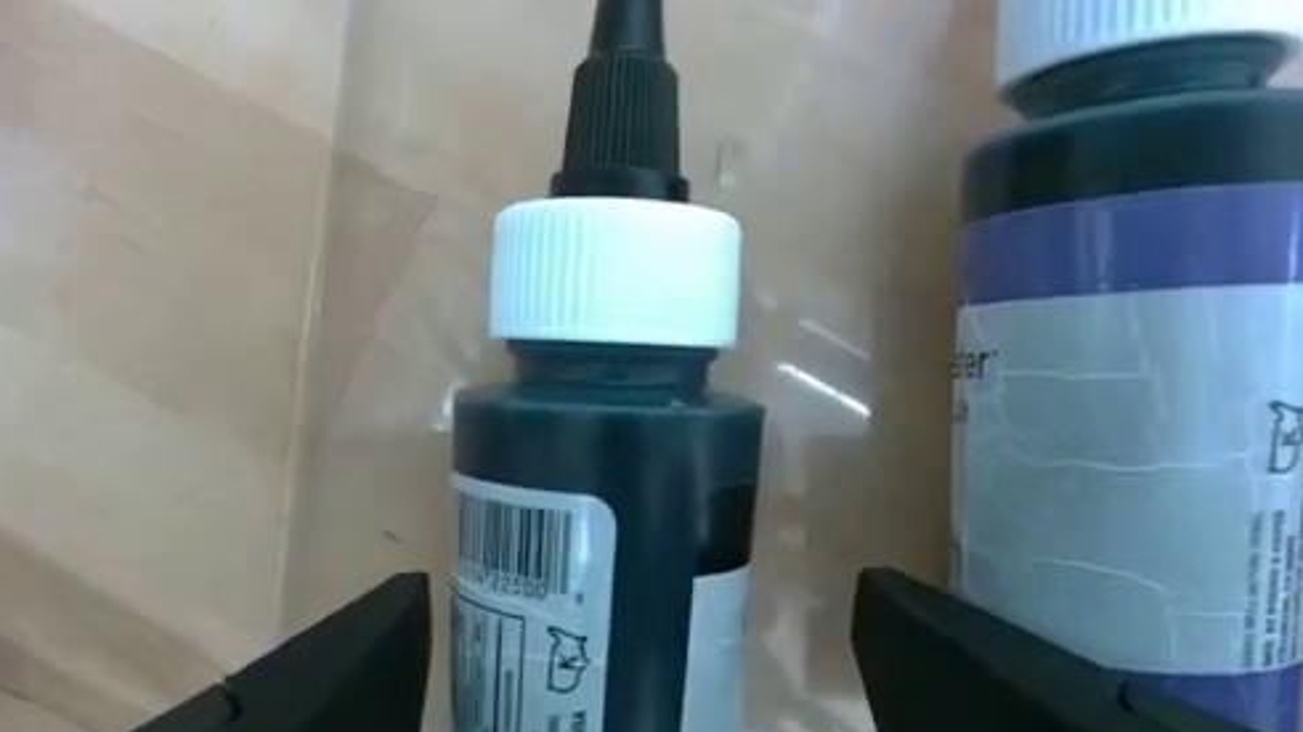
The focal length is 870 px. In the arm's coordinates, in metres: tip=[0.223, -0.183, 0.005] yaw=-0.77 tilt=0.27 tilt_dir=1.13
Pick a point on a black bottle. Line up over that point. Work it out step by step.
Black bottle: at (601, 611)
Spot straight below the gripper: (663, 619)
Error right in the picture ≈ -0.006 m
Error up in the picture ≈ 0.007 m
Picture right, in the arm's axes = (cos(yaw), sin(yaw)) = (cos(-0.77), sin(-0.77)) = (0.718, -0.696)
Picture up, in the arm's axes = (-sin(yaw), cos(yaw)) = (0.696, 0.718)
Move = error right × picture right + error up × picture up = -0.006 × (0.718, -0.696) + 0.007 × (0.696, 0.718) = (0.001, 0.009) m
Target = tip + move = (0.223, -0.183) + (0.001, 0.009) = (0.224, -0.174) m
Length of the move = √(0.001² + 0.009²) = 0.009 m
Lined up before moving (within 0.02 m)? 0.009 < 0.02, so yes
